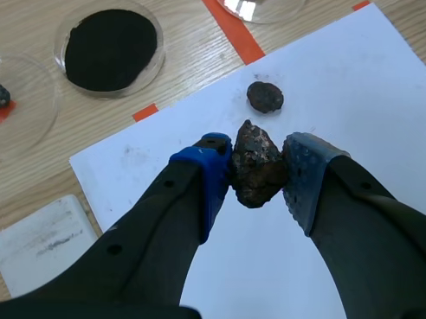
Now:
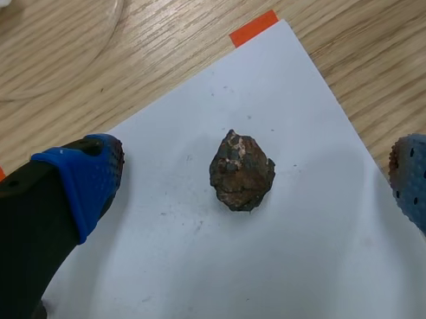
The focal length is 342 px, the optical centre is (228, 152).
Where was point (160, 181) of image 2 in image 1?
[327, 56]
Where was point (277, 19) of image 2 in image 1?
[370, 2]
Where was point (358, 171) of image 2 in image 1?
[410, 58]
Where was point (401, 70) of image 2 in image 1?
[423, 23]
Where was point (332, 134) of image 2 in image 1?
[397, 44]
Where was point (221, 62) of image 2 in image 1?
[349, 15]
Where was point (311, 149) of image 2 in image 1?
[389, 49]
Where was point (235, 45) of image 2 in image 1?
[354, 10]
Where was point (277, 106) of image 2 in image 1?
[373, 32]
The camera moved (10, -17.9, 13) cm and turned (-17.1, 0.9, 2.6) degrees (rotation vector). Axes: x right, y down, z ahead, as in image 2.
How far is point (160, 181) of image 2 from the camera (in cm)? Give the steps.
Match in image 1: (327, 56)
Lens distortion: small
Corrected for the turn = (327, 56) rotated by (17.1, -0.9, -2.6) degrees = (328, -73)
Shift in y = -73 - 181 = -254 px
Pixels from centre = -73 - 152 = -225 px
Depth = (focal length × move down - pixels from centre × move ahead) / shift = (342 × (-17.9) - (-225) × 13) / (-254) = (-6121.8 - (-2925)) / (-254) = -3196.8 / (-254) = 12.6 cm
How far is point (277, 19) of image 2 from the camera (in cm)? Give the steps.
Match in image 1: (370, 2)
Lens distortion: small
Corrected for the turn = (370, 2) rotated by (17.1, -0.9, -2.6) degrees = (382, -149)
Shift in y = -149 - 19 = -168 px
Pixels from centre = -149 - 152 = -301 px
Depth = (focal length × move down - pixels from centre × move ahead) / shift = (342 × (-17.9) - (-301) × 13) / (-168) = (-6121.8 - (-3913)) / (-168) = -2208.8 / (-168) = 13.1 cm
